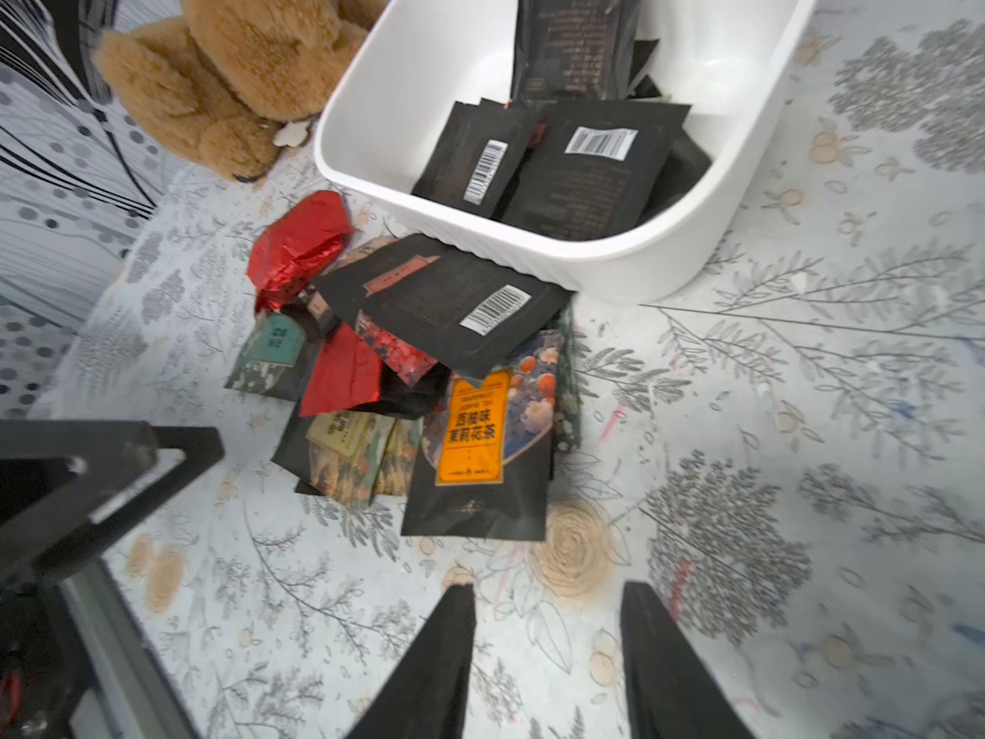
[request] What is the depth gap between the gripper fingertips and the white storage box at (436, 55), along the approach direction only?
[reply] Close to 28 cm.
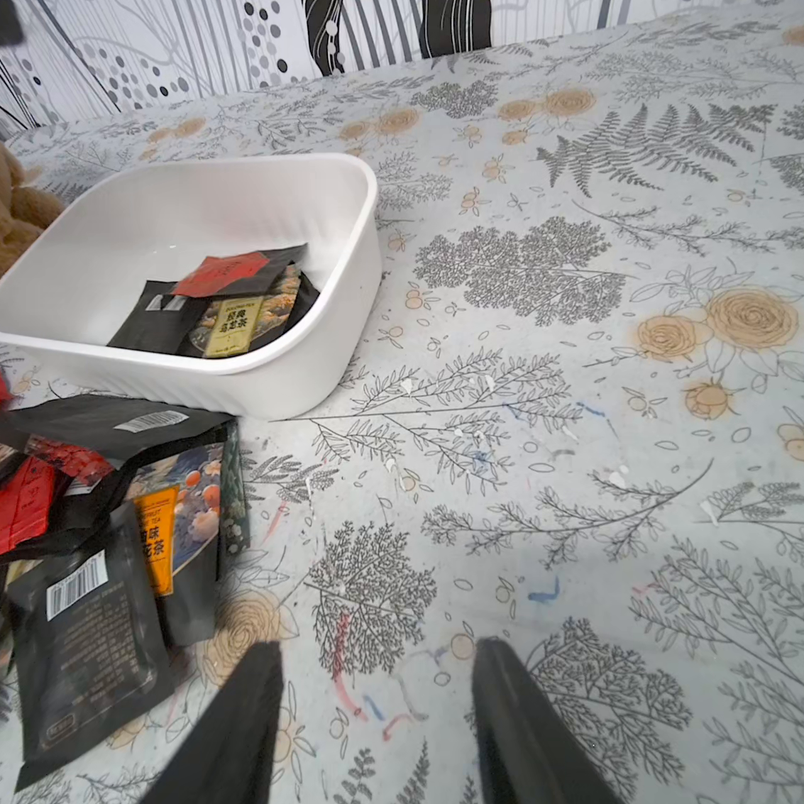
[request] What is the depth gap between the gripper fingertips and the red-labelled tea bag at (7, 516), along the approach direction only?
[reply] Close to 12 cm.
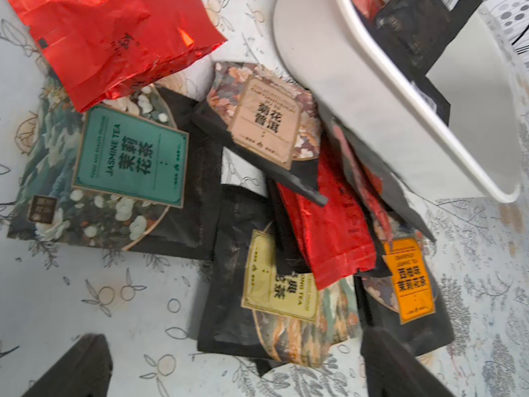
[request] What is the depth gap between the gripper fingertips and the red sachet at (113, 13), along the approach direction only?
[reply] Close to 9 cm.
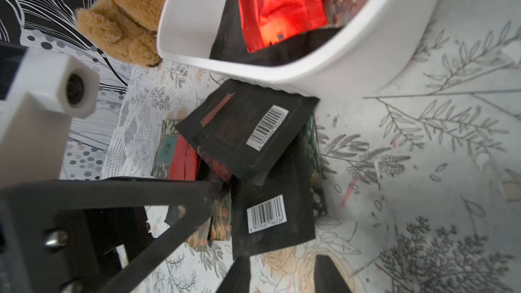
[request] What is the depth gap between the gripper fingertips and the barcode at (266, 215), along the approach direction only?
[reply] Close to 5 cm.
